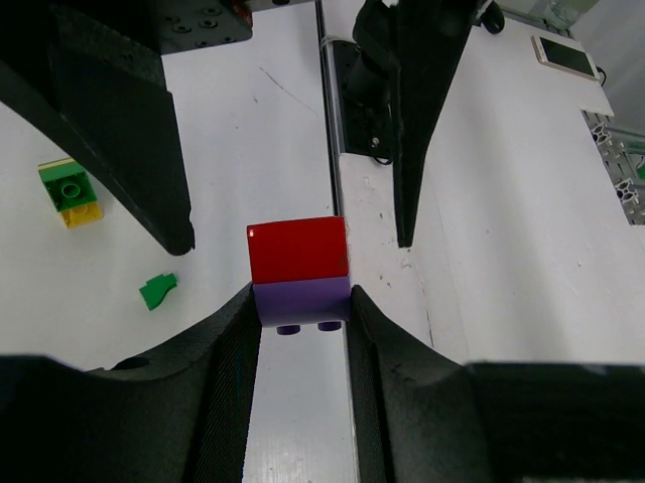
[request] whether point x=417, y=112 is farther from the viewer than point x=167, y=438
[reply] yep
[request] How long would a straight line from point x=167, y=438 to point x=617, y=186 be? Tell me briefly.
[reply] Best guess: 81.4 cm.
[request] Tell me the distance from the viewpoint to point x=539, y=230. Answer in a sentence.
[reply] I'd estimate 57.0 cm.
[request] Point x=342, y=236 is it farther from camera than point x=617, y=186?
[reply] nope
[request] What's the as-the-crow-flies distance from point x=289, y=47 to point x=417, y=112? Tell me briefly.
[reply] Approximately 51.5 cm.
